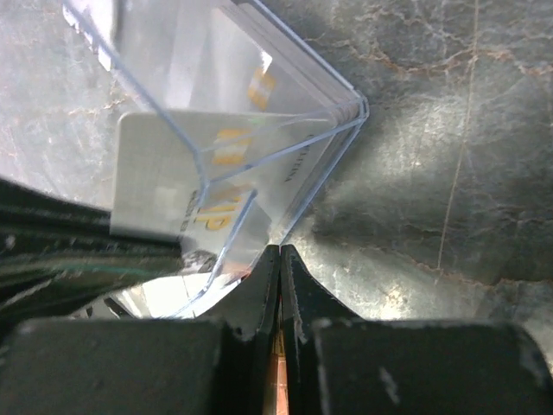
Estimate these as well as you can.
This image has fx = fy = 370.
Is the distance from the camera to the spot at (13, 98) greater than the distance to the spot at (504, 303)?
yes
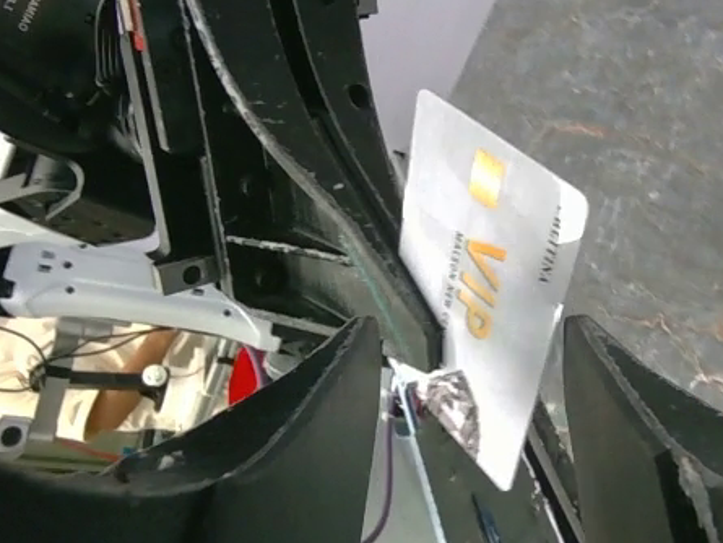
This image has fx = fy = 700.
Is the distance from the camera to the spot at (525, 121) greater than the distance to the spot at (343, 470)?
yes
